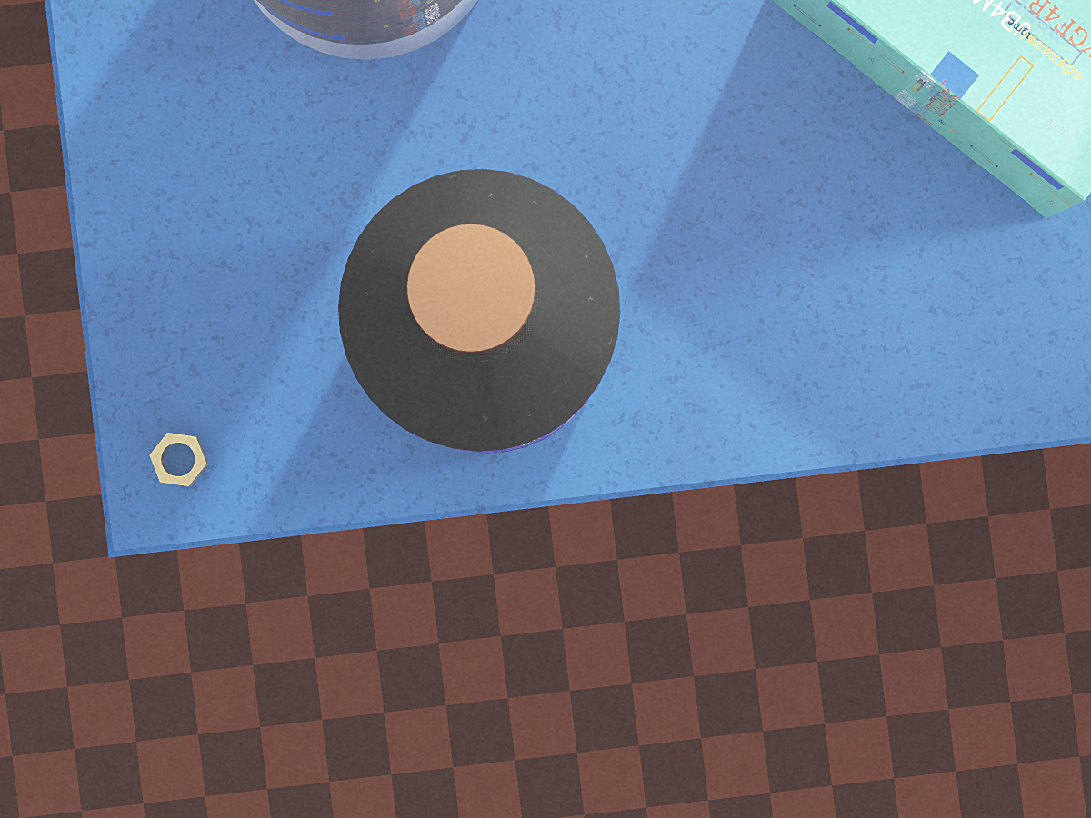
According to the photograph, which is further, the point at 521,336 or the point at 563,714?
the point at 563,714

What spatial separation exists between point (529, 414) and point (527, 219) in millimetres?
53

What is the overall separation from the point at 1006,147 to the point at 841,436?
118 mm

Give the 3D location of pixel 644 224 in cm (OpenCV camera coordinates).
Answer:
(3.2, -6.0, 111.3)

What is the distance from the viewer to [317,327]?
1112 mm

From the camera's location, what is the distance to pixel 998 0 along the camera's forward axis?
1037 millimetres

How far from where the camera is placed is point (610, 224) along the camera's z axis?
111.3 centimetres

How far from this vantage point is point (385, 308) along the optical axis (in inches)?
35.17

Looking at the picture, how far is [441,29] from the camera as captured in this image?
3.606ft

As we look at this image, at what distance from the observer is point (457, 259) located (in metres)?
0.811

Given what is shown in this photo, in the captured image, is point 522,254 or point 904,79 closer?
point 522,254

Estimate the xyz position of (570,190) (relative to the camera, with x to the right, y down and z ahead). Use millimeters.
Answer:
(8, -71, 1113)

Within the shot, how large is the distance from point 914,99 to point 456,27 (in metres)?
0.150

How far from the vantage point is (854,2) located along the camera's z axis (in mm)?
1036

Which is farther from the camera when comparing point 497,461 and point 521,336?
point 497,461

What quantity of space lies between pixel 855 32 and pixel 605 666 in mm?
906

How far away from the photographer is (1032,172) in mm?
1056
